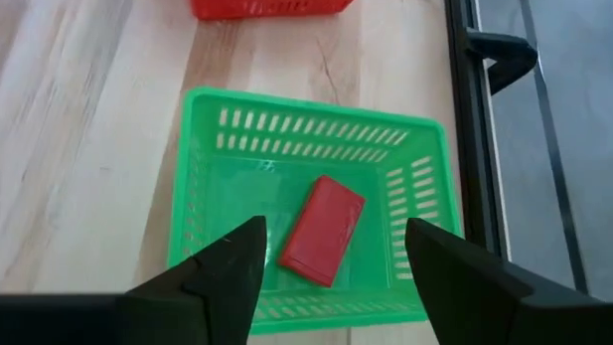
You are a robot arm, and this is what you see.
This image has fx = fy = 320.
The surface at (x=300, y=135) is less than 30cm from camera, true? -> yep
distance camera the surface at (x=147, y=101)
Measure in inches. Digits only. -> 8.3
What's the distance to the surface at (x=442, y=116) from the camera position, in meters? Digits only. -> 0.286
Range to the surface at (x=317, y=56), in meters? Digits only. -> 0.265
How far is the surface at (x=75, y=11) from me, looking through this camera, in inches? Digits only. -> 8.4
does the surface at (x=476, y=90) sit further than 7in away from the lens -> yep
